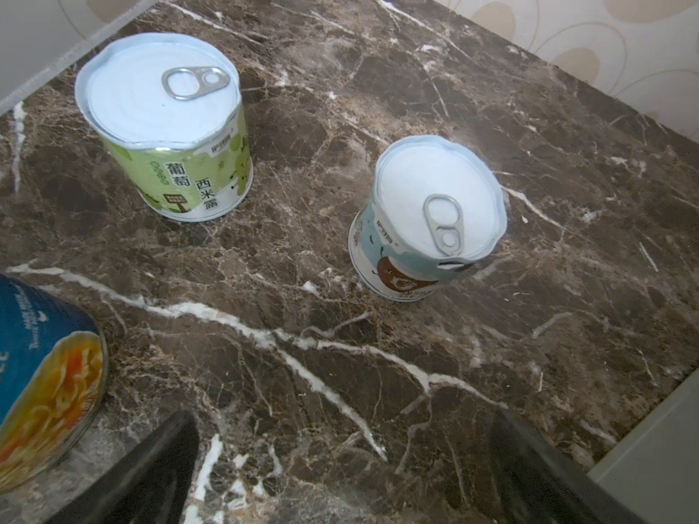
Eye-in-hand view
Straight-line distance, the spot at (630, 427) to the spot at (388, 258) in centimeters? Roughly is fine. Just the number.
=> 20
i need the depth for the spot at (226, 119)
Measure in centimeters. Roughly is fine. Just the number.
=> 14
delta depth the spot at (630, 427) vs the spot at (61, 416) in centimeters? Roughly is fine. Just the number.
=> 8
